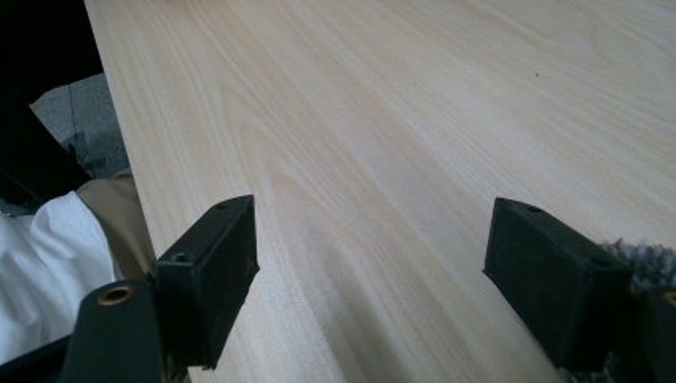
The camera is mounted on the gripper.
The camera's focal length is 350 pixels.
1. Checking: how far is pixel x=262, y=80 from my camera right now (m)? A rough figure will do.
Roughly 0.21 meters
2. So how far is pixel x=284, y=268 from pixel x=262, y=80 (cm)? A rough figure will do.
Roughly 12 centimeters
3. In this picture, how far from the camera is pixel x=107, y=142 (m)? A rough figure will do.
Roughly 1.29 meters
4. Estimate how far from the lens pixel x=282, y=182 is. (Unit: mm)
Roughly 172 millimeters
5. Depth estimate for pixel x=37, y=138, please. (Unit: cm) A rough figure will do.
Roughly 38 centimeters
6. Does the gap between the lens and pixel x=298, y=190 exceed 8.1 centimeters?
Yep
